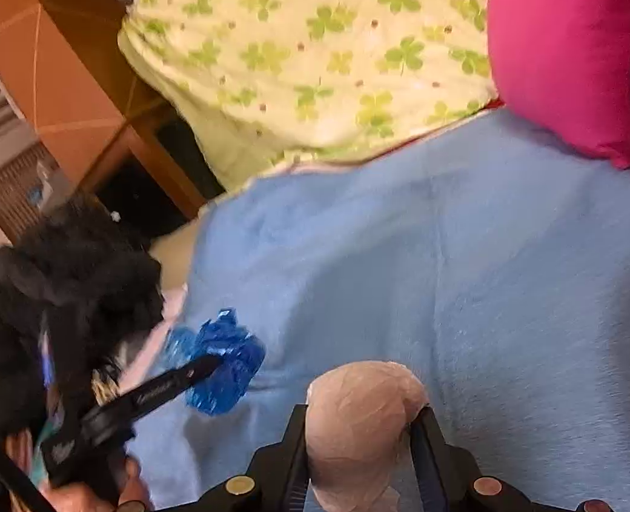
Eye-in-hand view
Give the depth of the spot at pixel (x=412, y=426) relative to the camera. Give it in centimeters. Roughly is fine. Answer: Approx. 10 cm.
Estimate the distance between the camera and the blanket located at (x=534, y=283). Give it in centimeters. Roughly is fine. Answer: Approx. 25 cm.
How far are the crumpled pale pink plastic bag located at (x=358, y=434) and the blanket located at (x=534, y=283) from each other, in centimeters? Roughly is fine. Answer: Approx. 22 cm.
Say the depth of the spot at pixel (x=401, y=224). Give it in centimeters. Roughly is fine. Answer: Approx. 44 cm.
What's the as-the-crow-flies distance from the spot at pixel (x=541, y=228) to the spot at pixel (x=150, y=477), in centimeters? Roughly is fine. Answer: Approx. 50 cm.
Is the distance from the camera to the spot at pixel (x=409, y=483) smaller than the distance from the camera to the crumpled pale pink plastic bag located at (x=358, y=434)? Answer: No.
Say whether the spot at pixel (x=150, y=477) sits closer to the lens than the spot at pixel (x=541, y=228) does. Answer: No.
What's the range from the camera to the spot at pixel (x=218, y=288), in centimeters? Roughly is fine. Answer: Approx. 66 cm.
